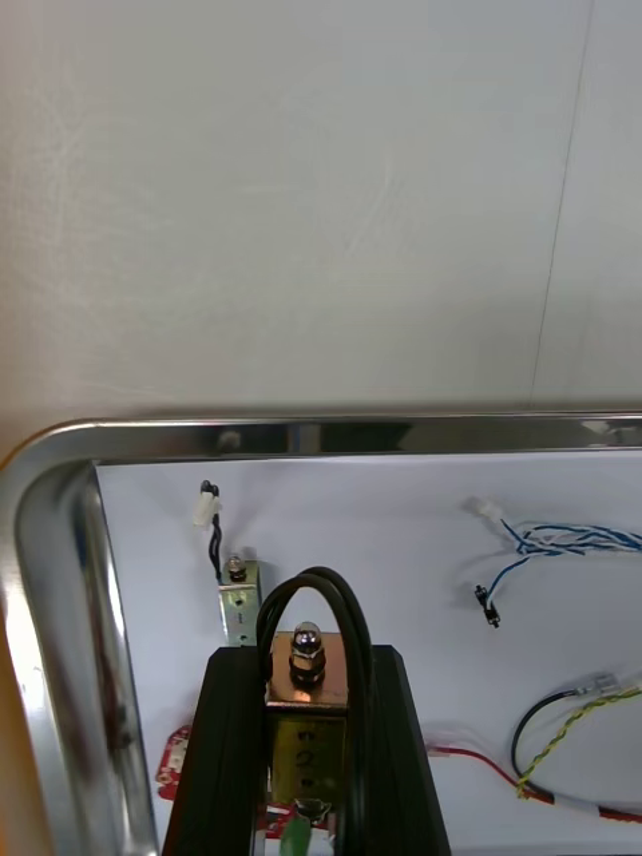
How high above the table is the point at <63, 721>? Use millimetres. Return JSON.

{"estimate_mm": 23}

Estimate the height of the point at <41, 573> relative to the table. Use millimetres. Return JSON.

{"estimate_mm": 22}

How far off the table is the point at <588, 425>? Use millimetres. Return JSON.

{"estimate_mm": 27}

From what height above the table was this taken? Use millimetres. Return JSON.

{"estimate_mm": 173}

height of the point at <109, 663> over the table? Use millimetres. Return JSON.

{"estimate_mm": 0}

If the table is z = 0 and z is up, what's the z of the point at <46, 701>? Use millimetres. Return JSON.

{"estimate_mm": 27}

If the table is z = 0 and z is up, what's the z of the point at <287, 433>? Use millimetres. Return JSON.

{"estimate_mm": 29}

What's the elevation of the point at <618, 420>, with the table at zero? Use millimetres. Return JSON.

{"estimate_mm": 26}

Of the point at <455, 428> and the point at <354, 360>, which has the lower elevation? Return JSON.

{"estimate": "point at <354, 360>"}

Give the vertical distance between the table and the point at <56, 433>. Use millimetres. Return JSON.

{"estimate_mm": 29}

